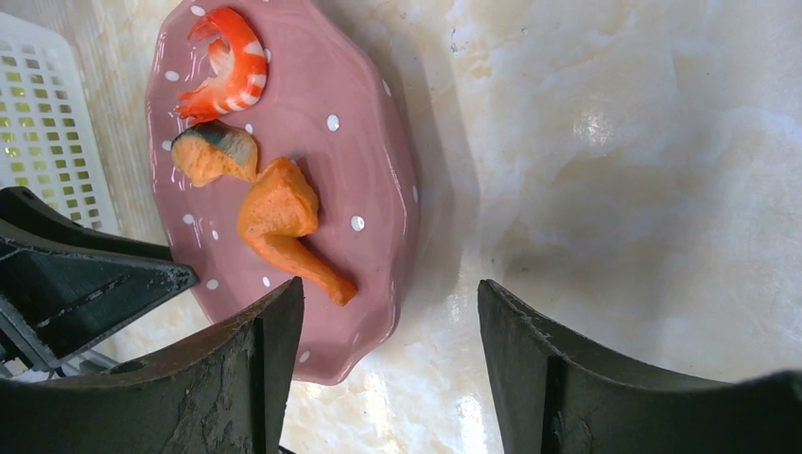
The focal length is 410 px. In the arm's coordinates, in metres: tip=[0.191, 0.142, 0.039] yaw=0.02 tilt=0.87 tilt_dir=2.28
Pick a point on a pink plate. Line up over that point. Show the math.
Pink plate: pixel (324, 120)
Where the gripper would land: (406, 278)
Offset right in the image ≈ -0.049 m
Offset up in the image ≈ 0.060 m
Image right, in the arm's axes = (cos(yaw), sin(yaw)) = (cos(0.02), sin(0.02)) = (1.000, 0.020)
Image up, in the arm's axes = (-sin(yaw), cos(yaw)) = (-0.020, 1.000)
Move = offset right × image right + offset up × image up = -0.049 × (1.000, 0.020) + 0.060 × (-0.020, 1.000) = (-0.050, 0.059) m
Target = tip + move = (0.191, 0.142) + (-0.050, 0.059) = (0.141, 0.201) m
Distance to move = √((-0.050)² + 0.059²) = 0.077 m
Already lined up (within 0.02 m)? 0.077 ≥ 0.02, so no
